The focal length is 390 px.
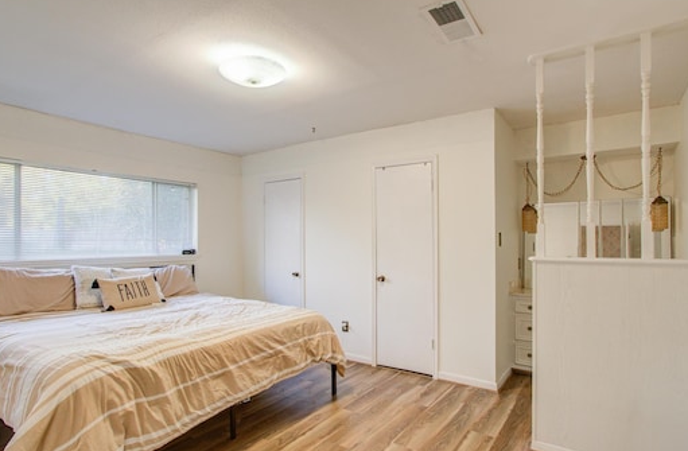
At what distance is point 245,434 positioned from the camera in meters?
2.56

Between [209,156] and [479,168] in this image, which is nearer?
[479,168]

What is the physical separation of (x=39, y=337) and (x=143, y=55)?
1.82 m

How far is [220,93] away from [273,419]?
251 centimetres

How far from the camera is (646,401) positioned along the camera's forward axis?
6.58 feet

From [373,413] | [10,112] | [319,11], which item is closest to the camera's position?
[319,11]

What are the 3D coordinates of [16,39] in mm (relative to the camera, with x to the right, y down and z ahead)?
(-1859, -1052, 2272)

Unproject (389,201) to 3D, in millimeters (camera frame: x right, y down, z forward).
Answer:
(468, -241, 3938)

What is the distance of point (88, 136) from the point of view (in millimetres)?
3834

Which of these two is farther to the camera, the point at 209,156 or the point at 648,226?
the point at 209,156

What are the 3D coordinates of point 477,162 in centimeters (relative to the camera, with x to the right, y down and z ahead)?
(119, -56, 344)

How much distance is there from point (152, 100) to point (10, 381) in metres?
2.20

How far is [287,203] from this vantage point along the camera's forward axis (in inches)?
187

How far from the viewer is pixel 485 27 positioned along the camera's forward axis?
6.95 feet

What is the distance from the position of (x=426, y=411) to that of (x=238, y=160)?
3.90 m

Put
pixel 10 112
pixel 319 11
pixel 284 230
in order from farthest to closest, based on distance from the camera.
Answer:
pixel 284 230 > pixel 10 112 > pixel 319 11

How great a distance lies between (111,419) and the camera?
1.80 meters

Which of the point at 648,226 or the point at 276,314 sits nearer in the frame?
the point at 648,226

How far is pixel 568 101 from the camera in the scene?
3160mm

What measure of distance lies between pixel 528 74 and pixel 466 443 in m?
2.50

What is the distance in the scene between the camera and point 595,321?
7.12 feet

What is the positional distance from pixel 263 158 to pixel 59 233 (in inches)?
91.8

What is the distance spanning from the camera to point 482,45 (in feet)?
7.56
